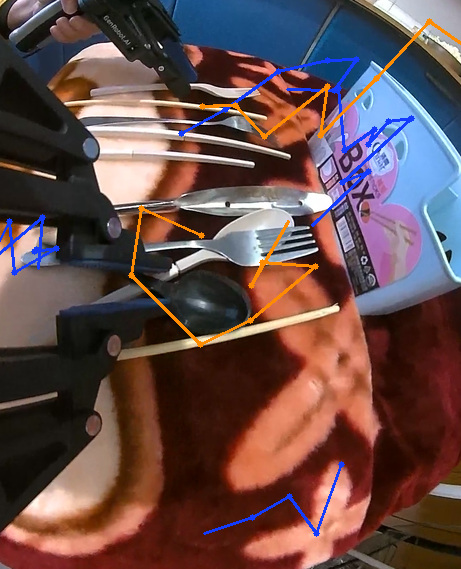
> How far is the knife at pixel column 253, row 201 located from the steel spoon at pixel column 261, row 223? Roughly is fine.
2 centimetres
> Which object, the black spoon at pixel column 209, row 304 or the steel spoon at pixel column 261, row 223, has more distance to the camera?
The steel spoon
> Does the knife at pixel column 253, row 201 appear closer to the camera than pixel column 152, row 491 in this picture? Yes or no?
No
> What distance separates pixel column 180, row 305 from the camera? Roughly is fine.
13 centimetres
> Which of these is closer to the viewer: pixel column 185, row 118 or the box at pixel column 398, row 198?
The box at pixel column 398, row 198
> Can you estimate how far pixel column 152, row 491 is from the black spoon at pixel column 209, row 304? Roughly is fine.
10 centimetres
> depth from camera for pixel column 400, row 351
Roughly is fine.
18 centimetres
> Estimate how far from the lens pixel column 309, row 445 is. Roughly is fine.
12 centimetres
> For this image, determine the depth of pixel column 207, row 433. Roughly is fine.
11 centimetres
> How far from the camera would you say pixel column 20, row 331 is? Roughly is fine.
10 centimetres
